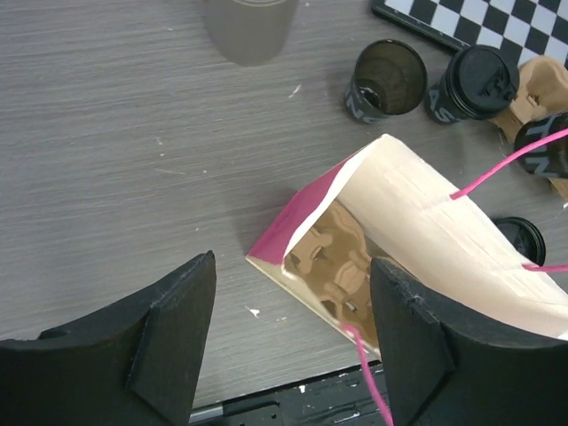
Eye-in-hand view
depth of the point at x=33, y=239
roughly 45.9 cm
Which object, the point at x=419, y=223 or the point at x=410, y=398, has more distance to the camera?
the point at x=419, y=223
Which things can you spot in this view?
Open carton, brown molded pieces, dark cups and canisters, checkered item, gripper fingers
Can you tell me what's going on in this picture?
Two black gripper fingers are over a grey wood-look surface near an open pink and white carton holding brown pieces, with dark cups, canisters and a checkered item nearby.
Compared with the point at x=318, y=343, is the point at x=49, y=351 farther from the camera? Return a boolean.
false
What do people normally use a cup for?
Holding drinks
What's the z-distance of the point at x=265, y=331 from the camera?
roughly 49.2 cm
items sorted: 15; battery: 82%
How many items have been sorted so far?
15 items
